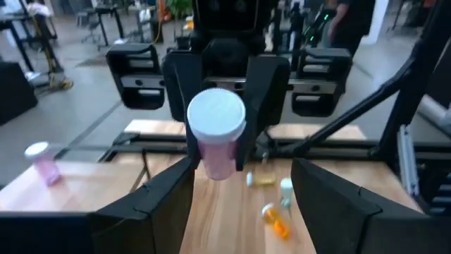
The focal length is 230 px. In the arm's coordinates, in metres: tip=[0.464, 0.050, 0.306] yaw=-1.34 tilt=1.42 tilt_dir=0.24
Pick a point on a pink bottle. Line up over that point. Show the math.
Pink bottle: pixel (216, 109)
Going straight down, the gripper lands at: (248, 168)
Error right in the picture ≈ -0.014 m
Error up in the picture ≈ 0.007 m
Picture right, in the arm's axes = (cos(yaw), sin(yaw)) = (cos(-1.34), sin(-1.34)) = (0.229, -0.973)
Picture up, in the arm's axes = (-sin(yaw), cos(yaw)) = (0.973, 0.229)
Move = error right × picture right + error up × picture up = -0.014 × (0.229, -0.973) + 0.007 × (0.973, 0.229) = (0.004, 0.015) m
Goal = tip + move = (0.464, 0.050) + (0.004, 0.015) = (0.468, 0.065) m
Length of the move = √(0.004² + 0.015²) = 0.016 m
Lined up before the move (within 0.02 m)? 0.016 < 0.02, so yes
